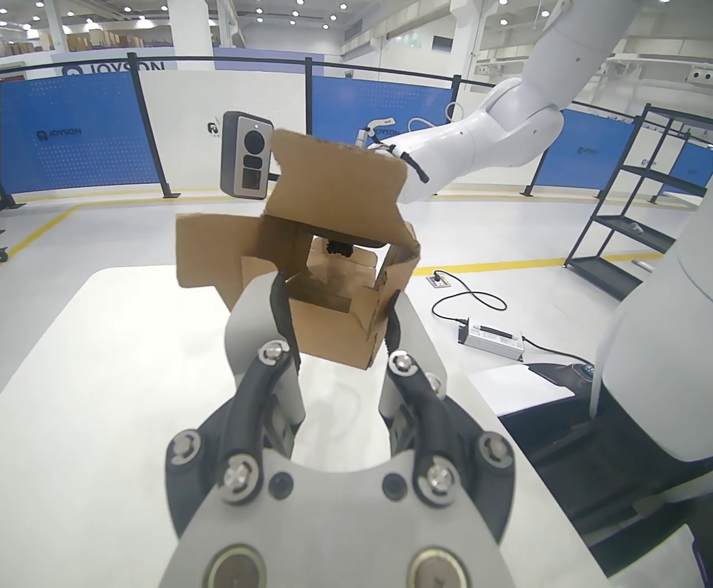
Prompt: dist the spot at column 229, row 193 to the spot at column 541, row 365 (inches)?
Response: 35.0 in

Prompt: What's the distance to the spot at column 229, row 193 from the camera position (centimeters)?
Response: 23.0 cm

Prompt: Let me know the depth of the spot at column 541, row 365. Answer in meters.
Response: 0.741 m

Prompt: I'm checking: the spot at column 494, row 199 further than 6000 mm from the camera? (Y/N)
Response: N

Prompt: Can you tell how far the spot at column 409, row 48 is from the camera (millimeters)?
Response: 4236 mm

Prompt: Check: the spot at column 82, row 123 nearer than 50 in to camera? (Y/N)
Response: N

